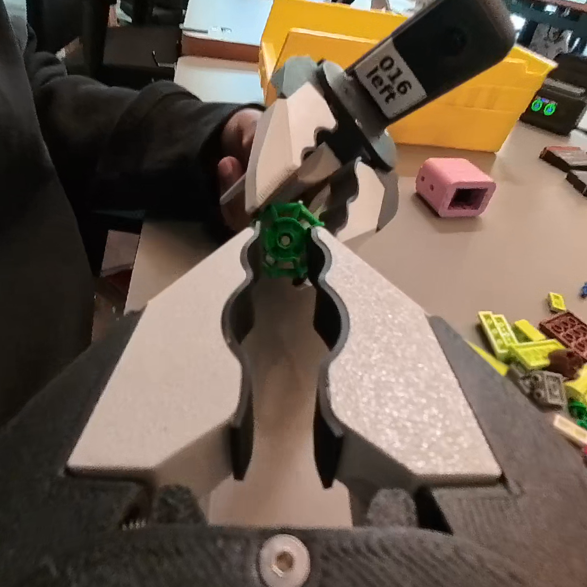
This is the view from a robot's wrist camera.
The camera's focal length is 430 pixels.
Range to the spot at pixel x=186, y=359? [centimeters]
8.3 cm
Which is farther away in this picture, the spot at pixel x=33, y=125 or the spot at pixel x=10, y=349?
the spot at pixel x=33, y=125
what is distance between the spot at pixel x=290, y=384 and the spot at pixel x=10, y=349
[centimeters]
13.0 cm
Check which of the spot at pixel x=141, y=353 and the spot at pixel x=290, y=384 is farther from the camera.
the spot at pixel x=290, y=384
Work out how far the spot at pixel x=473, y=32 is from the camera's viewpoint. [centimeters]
20.8 cm
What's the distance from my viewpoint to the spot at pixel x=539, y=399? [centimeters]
22.9 cm
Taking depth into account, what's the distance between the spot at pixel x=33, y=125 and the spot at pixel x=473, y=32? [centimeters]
24.5 cm
